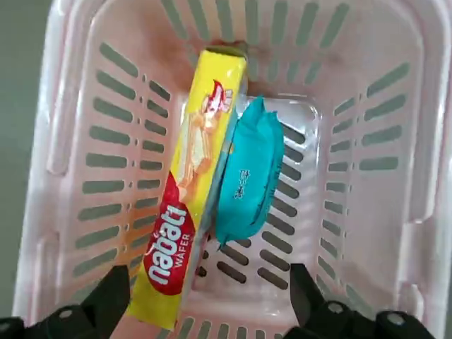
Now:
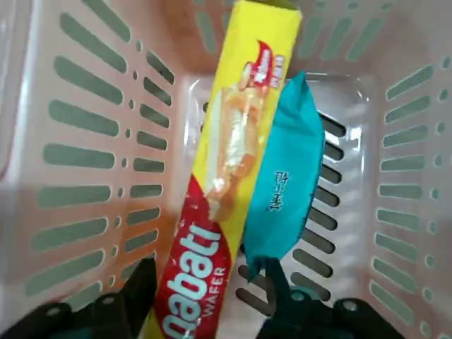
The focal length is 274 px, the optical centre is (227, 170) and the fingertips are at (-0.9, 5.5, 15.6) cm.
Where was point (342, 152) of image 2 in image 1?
[302, 156]
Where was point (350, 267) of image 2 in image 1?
[305, 245]
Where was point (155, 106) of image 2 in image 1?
[155, 120]
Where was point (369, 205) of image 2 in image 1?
[320, 198]
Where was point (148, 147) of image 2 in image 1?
[150, 151]
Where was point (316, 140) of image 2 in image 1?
[269, 146]
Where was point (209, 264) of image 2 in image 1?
[178, 231]
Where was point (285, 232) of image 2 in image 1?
[244, 214]
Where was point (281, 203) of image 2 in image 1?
[243, 193]
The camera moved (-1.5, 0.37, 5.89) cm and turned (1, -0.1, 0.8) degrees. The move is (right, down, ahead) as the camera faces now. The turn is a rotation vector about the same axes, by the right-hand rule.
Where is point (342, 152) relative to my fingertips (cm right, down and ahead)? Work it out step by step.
Same point in image 1: (302, 156)
Lens distortion: small
Corrected for the turn = (302, 156) rotated by (-1, 0.1, -0.8) degrees = (302, 160)
Disparity in x = 302 - 342 = -40 px
Pixels from centre = 302 - 227 = 75 px
Depth = (focal length * move right - pixels from centre * move ahead) / disparity = (274 * (-1.5) - 75 * 5.89) / (-40) = (-411 - 441.75) / (-40) = -852.75 / (-40) = 21.3 cm
Right of the camera = (x - centre x) * depth / focal length = (342 - 227) * 21.3 / 274 = 8.9 cm
Down from the camera = (y - centre y) * depth / focal length = (152 - 170) * 21.3 / 274 = -1.4 cm
From the fingertips = (right, down, depth) - fingertips = (8.9, -1.4, 21.3) - (-0.9, 5.5, 15.6) = (9.8, -6.9, 5.7) cm
Is that point where the fingertips would close? no
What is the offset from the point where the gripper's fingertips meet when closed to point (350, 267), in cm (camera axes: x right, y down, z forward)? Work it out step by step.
Same point in image 1: (305, 245)
Lens distortion: small
Corrected for the turn = (305, 245) rotated by (-1, 0.1, -0.8) degrees = (307, 249)
Disparity in x = 307 - 350 = -43 px
Pixels from centre = 307 - 227 = 80 px
Depth = (focal length * move right - pixels from centre * move ahead) / disparity = (274 * (-1.5) - 80 * 5.89) / (-43) = (-411 - 471.2) / (-43) = -882.2 / (-43) = 20.5 cm
Right of the camera = (x - centre x) * depth / focal length = (350 - 227) * 20.5 / 274 = 9.2 cm
Down from the camera = (y - centre y) * depth / focal length = (267 - 170) * 20.5 / 274 = 7.3 cm
From the fingertips = (right, down, depth) - fingertips = (9.2, 7.3, 20.5) - (-0.9, 5.5, 15.6) = (10.1, 1.8, 4.9) cm
Is that point where the fingertips would close? no
